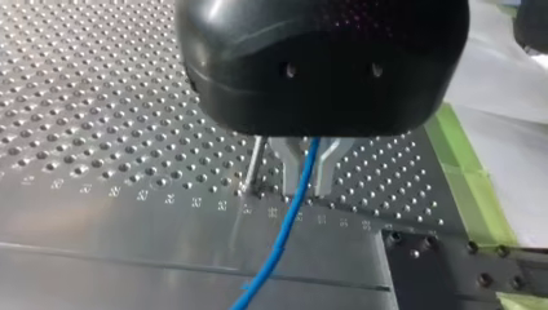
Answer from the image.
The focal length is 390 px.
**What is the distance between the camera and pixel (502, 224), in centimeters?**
About 36.3 centimeters from the camera.

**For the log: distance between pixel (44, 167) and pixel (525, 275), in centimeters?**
They're about 39.3 centimeters apart.

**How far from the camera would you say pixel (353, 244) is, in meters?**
It's 0.308 meters away.

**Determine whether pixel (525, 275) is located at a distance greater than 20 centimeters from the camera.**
yes

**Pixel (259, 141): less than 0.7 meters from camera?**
yes

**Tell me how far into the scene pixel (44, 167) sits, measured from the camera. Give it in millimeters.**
Its depth is about 294 millimeters.

